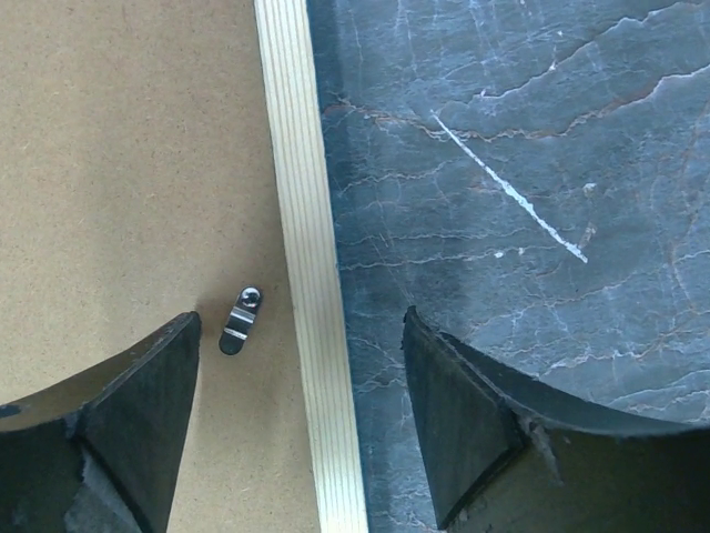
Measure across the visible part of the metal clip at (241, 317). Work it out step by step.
True size ≈ 2.4 cm
Opposite edges: (227, 354), (254, 286)
Size in pixels = √((254 − 227)² + (354 − 286)²) = 73 px
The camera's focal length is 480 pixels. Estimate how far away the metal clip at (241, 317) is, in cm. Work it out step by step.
Depth = focal length × true size / size in pixels = 480 × 2.4 / 73 = 15.8 cm
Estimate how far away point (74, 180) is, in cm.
16.1
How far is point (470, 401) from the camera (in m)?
0.088
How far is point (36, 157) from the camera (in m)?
0.161
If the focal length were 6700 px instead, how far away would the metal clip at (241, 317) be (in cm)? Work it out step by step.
Depth = focal length × true size / size in pixels = 6700 × 2.4 / 73 = 220.3 cm
